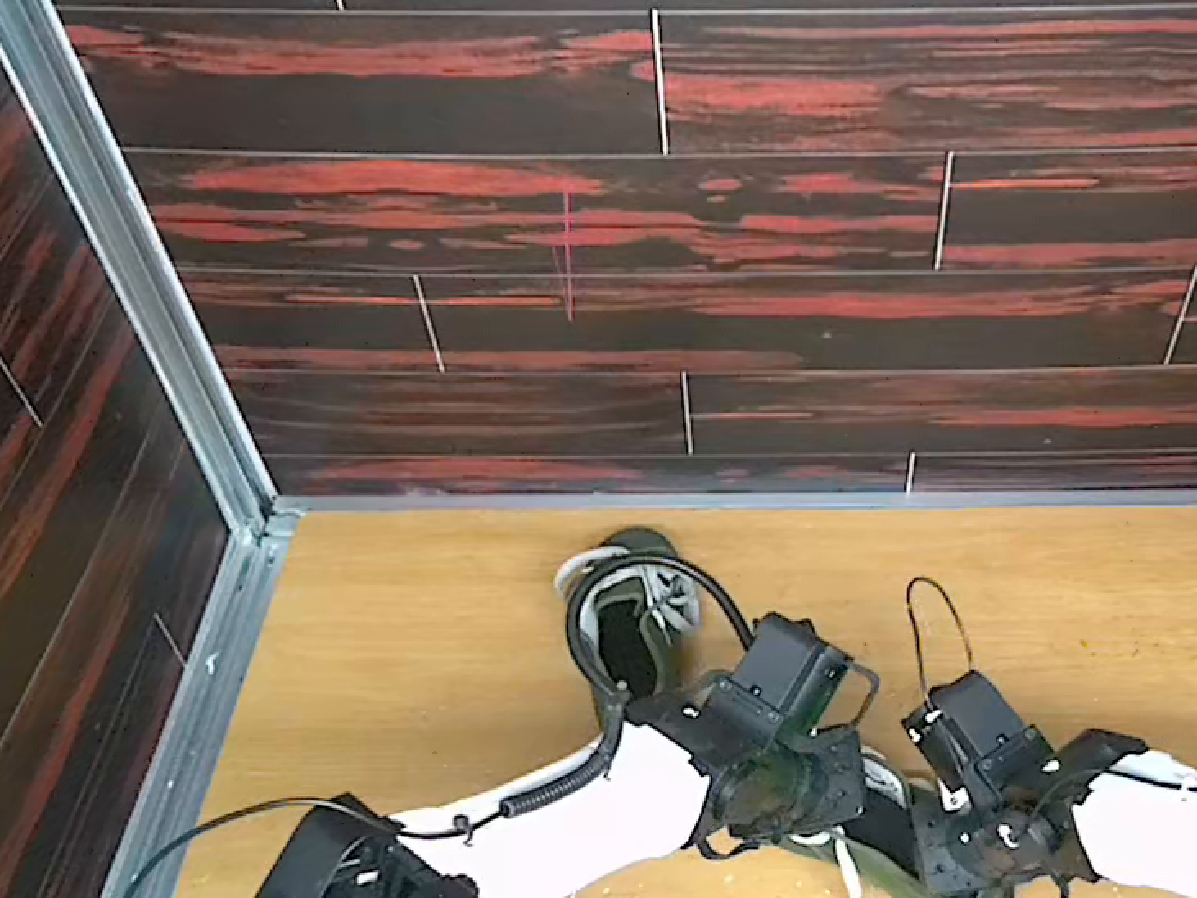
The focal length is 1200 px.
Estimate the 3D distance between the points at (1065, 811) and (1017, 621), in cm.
49.3
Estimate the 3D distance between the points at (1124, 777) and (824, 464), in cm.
64.3
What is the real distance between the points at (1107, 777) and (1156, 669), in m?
0.464
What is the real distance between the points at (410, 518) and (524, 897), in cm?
77.1
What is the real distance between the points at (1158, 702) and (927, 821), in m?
0.331
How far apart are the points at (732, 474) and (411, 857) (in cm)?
77.4
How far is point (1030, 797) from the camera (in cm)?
67.2
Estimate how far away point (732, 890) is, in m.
0.960
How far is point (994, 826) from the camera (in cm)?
69.8
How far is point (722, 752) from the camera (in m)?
0.663
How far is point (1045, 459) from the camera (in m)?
1.208
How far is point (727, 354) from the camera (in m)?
1.111
